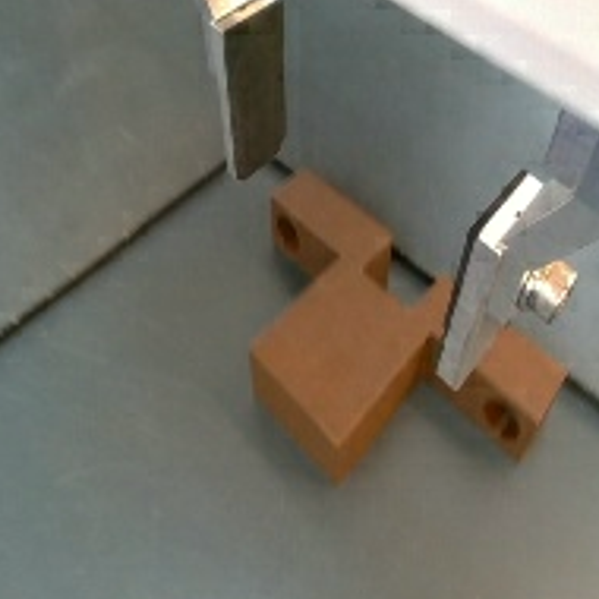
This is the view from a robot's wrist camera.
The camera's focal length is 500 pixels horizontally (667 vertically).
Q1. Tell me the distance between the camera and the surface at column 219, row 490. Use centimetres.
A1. From the lens, the surface at column 219, row 490 is about 23.6 cm away.

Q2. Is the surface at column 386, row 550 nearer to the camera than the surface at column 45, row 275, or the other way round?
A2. Comparing the surface at column 45, row 275 with the surface at column 386, row 550, the nearer to the camera is the surface at column 386, row 550.

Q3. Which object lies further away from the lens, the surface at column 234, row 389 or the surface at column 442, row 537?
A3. Between the surface at column 234, row 389 and the surface at column 442, row 537, the one lying at greater depth is the surface at column 234, row 389.

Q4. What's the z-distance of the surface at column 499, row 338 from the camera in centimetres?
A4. From the lens, the surface at column 499, row 338 is about 24.4 cm away.

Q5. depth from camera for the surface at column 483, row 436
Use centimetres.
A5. From the lens, the surface at column 483, row 436 is about 24.8 cm away.

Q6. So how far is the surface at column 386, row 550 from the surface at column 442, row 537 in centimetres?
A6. The estimated distance from the surface at column 442, row 537 to the surface at column 386, row 550 is 2.7 cm.

